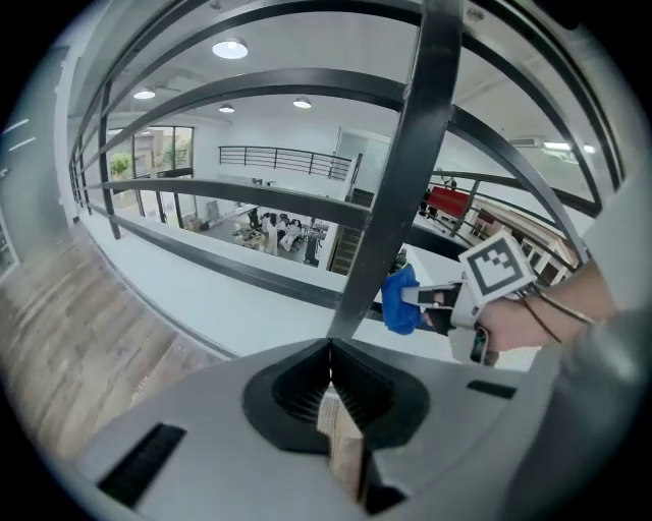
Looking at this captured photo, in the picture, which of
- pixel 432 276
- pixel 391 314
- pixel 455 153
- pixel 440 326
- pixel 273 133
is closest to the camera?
pixel 440 326

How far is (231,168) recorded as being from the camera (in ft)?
18.708

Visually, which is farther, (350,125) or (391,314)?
(350,125)

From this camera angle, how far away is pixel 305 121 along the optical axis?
4653mm

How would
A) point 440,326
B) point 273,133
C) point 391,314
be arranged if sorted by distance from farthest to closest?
point 273,133, point 391,314, point 440,326

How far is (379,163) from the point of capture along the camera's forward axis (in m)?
6.263

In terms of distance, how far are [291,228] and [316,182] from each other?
6.789 ft

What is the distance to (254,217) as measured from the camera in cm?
596.9

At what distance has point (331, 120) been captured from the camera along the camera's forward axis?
177.50 inches

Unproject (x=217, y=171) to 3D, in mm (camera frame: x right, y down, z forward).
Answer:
(-5293, -4324, 5751)

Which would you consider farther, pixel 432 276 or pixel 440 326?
pixel 432 276

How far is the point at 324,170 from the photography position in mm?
5454

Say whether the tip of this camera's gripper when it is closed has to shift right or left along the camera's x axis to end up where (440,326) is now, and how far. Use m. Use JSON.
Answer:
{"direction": "right", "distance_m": 0.177}

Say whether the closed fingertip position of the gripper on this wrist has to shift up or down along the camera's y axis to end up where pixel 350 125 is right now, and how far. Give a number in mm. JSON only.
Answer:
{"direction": "up", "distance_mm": 4986}

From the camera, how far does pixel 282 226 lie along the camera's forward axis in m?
6.027

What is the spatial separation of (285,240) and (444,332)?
5.782 meters

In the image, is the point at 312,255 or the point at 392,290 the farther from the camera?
the point at 312,255

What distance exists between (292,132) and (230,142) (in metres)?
2.995

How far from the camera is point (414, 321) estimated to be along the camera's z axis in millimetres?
243

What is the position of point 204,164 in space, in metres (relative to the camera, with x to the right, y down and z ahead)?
(-5.455, -4.295, 4.959)

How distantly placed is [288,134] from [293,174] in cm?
167.9

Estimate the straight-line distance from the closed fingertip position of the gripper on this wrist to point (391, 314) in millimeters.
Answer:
197

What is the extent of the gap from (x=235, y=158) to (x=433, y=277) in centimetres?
821.9

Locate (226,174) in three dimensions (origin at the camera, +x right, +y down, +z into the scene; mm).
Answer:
(-4775, -4108, 5851)

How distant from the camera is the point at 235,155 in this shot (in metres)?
5.403

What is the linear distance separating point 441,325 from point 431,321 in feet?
0.062

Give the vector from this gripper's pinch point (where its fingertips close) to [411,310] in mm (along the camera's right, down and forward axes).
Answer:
(140, 35, 141)
